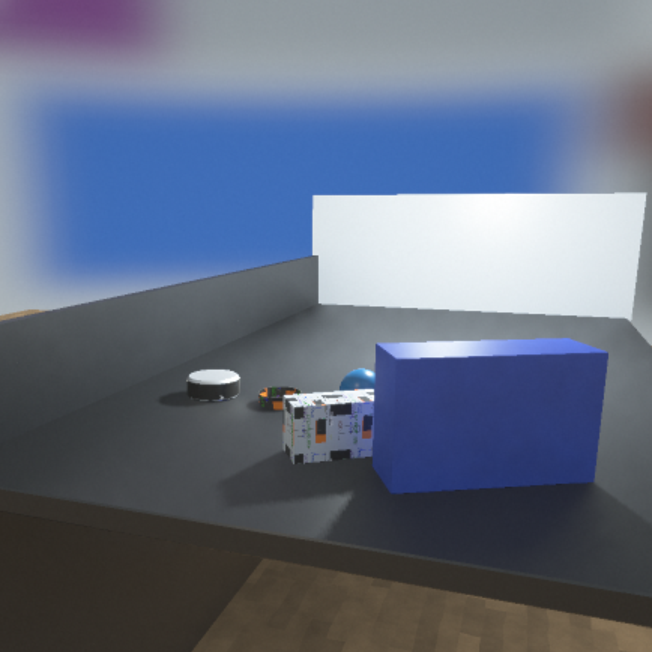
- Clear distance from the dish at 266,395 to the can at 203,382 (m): 0.04
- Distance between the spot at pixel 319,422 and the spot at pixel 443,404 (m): 0.16
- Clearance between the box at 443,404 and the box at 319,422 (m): 0.03
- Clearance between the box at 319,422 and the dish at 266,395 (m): 0.17
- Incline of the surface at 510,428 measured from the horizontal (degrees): 90
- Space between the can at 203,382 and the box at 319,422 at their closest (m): 0.24
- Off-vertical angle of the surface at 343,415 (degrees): 0
